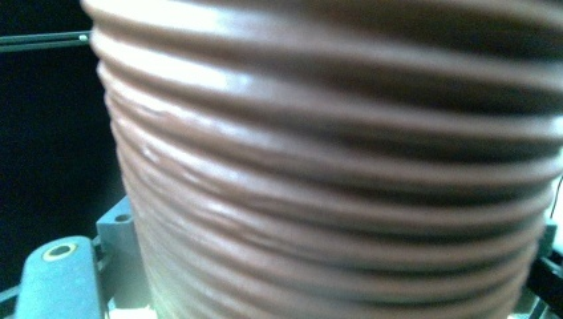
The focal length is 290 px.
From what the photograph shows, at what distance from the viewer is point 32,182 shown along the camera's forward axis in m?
0.957

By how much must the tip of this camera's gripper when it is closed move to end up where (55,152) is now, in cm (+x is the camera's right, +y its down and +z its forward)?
(-77.9, -3.6, 86.5)

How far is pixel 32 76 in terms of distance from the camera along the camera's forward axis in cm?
88.2

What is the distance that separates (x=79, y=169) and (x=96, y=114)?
20.9 cm

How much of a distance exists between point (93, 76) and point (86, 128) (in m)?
0.184

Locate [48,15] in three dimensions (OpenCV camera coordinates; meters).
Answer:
(-0.699, -0.437, 0.863)

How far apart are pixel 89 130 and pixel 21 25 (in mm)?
351

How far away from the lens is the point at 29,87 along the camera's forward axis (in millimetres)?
886

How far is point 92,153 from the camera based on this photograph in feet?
3.463

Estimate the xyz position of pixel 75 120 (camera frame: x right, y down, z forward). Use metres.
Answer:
(-0.711, -0.139, 0.991)

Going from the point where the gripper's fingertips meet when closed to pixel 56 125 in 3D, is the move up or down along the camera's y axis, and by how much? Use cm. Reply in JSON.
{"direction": "up", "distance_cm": 12.5}

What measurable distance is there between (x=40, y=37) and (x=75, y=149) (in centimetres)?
36.4

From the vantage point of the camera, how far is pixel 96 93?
3.311 ft

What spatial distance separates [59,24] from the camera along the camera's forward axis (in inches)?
34.86

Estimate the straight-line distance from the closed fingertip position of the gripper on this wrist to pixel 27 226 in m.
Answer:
1.245

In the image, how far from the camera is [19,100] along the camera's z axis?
87.9 cm

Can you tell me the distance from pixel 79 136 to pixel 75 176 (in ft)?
0.484

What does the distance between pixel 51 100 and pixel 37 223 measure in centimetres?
43.2

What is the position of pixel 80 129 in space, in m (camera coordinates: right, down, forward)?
(-0.706, -0.108, 1.010)

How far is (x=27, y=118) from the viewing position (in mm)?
905

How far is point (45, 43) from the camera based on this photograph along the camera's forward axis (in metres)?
0.876
